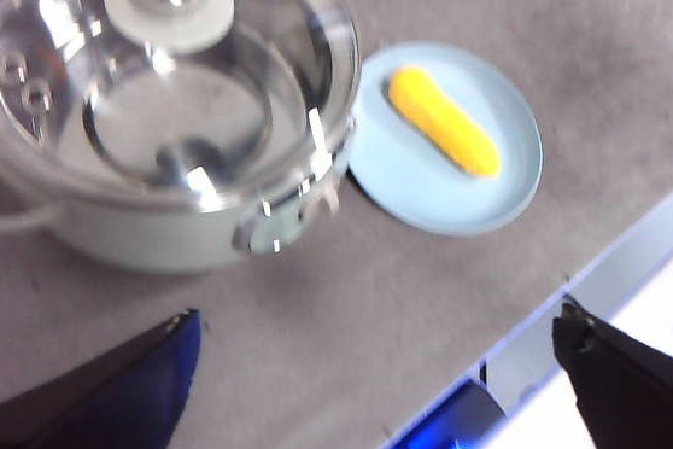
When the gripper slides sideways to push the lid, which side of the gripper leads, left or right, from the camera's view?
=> left
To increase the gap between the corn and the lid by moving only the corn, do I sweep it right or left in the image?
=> right
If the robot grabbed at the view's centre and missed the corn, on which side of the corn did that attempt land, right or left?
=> left
